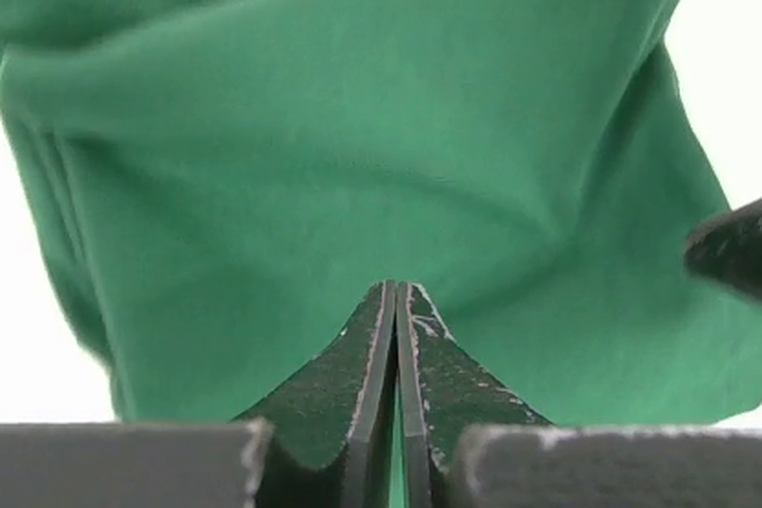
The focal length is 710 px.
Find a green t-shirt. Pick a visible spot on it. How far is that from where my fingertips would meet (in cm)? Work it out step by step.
Where the fingertips would meet: at (393, 310), depth ≈ 14.9 cm
Green t-shirt: at (404, 77), depth ≈ 21.5 cm
Forward = object depth - fingertip depth = 21.5 - 14.9 = 6.6 cm
Right of the fingertips ≈ 0.3 cm
Down from the fingertips ≈ -6.3 cm
Straight-line distance = √(forward² + right² + down²) = √(6.6² + 0.3² + (-6.3)²) = 9.1 cm
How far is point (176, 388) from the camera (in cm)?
20.6
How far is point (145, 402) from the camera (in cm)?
20.3
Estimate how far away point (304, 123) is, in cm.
20.7
